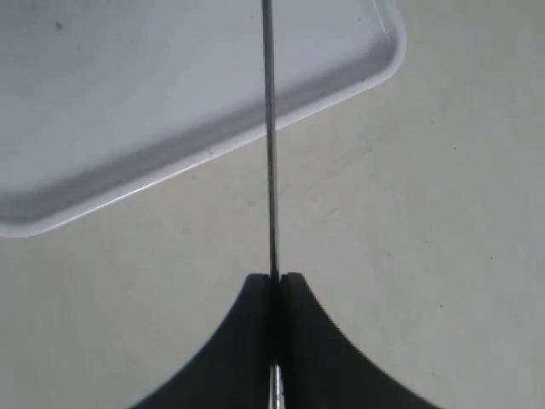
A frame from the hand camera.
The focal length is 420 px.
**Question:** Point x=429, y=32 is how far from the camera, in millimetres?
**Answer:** Close to 278 mm.

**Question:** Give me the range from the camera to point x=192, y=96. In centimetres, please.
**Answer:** Approximately 22.9 cm.

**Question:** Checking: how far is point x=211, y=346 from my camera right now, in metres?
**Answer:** Roughly 0.080 m from the viewpoint.

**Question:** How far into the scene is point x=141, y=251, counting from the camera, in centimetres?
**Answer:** Somewhere near 21.8 cm.

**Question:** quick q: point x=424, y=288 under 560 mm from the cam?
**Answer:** yes

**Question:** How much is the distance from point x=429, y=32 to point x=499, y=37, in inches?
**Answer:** 2.3 in

